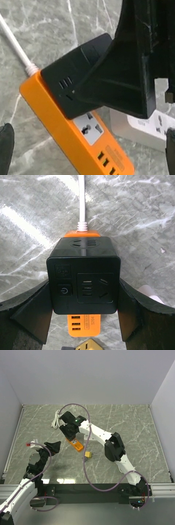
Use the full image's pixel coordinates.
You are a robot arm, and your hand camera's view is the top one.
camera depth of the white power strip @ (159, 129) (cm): 41.2
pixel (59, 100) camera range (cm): 28.3
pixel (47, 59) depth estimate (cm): 36.4
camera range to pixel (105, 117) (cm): 38.9
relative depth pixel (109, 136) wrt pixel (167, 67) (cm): 11.1
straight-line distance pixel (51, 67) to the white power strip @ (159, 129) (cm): 21.2
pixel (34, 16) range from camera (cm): 38.6
